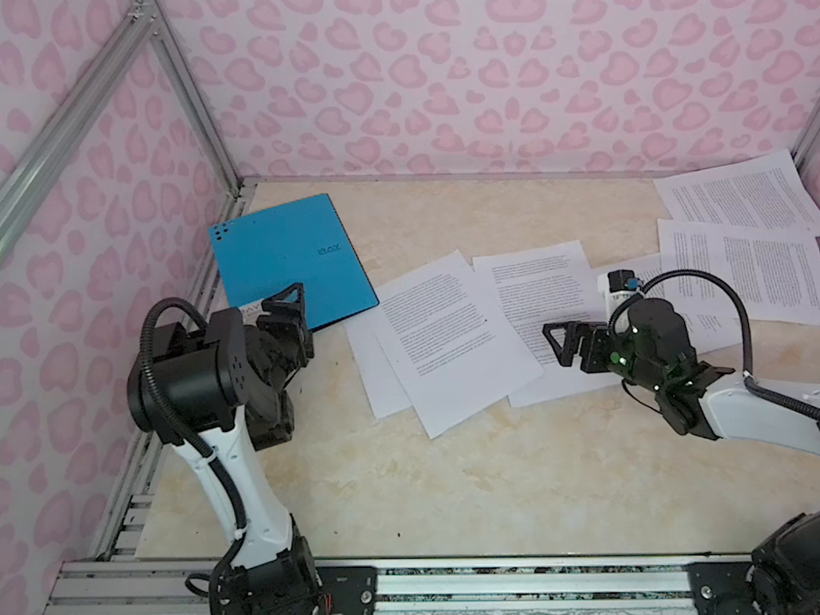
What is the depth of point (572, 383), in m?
0.927
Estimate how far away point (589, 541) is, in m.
0.797
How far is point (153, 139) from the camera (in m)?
1.002
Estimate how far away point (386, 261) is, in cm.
110.2
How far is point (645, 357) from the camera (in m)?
0.733
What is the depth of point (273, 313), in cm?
90.3
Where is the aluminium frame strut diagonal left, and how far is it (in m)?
(87, 98), 0.787 m
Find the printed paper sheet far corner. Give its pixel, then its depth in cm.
(703, 195), 120.6 cm
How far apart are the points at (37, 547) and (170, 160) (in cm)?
61.3
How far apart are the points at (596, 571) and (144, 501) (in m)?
0.648
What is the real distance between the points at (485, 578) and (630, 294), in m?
0.427
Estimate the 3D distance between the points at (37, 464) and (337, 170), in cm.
71.6
